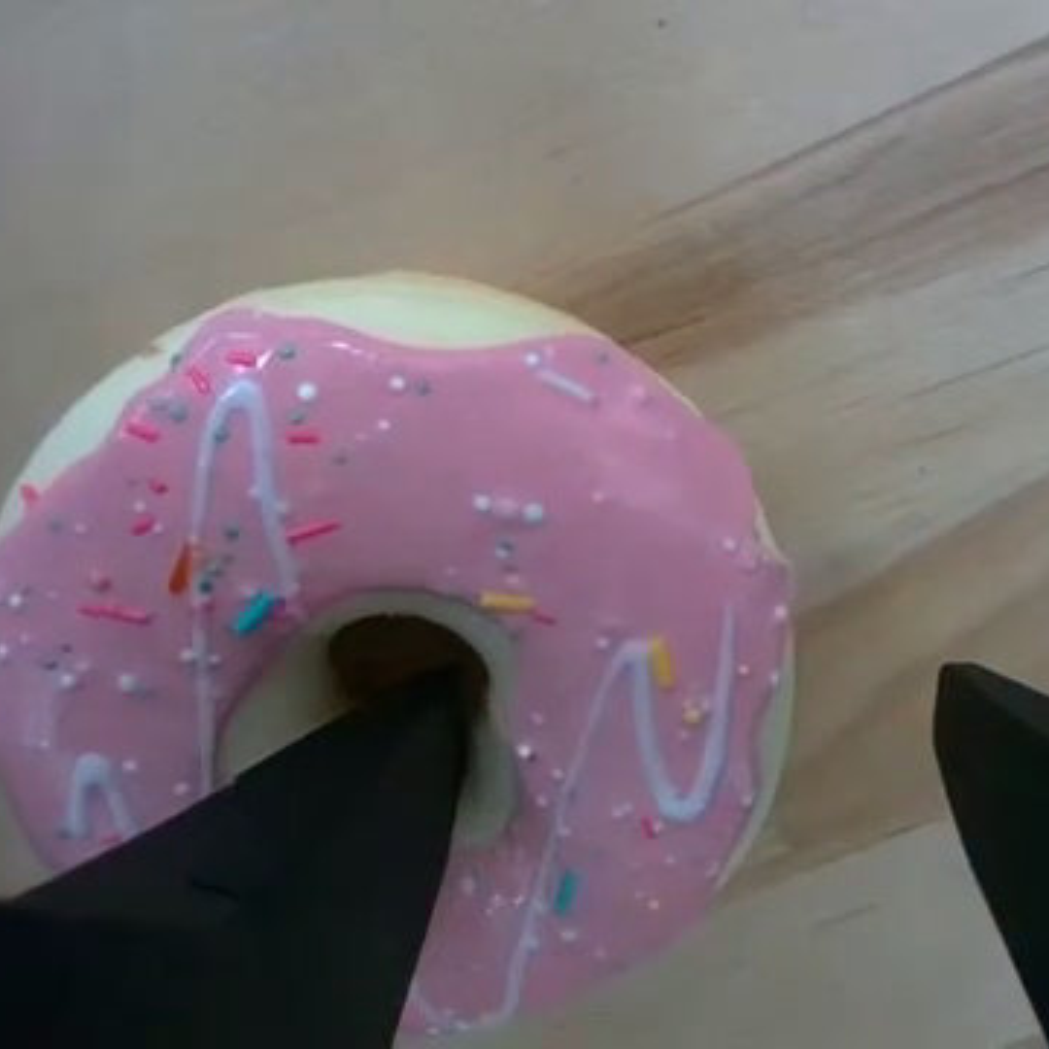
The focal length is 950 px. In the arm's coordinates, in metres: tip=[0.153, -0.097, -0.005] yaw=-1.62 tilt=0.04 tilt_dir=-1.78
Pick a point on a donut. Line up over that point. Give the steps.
Donut: pixel (383, 450)
Where the gripper would land: (706, 697)
Offset right in the image ≈ -0.031 m
Offset up in the image ≈ 0.035 m
Image right, in the arm's axes = (cos(yaw), sin(yaw)) = (cos(-1.62), sin(-1.62)) = (-0.049, -0.999)
Image up, in the arm's axes = (-sin(yaw), cos(yaw)) = (0.999, -0.049)
Move = offset right * image right + offset up * image up = -0.031 * (-0.049, -0.999) + 0.035 * (0.999, -0.049) = (0.036, 0.029) m
Goal = tip + move = (0.153, -0.097) + (0.036, 0.029) = (0.189, -0.068) m
Distance to move = sqrt(0.036^2 + 0.029^2) = 0.046 m
Lined up before the move (within 0.02 m)? 0.046 >= 0.02, so no
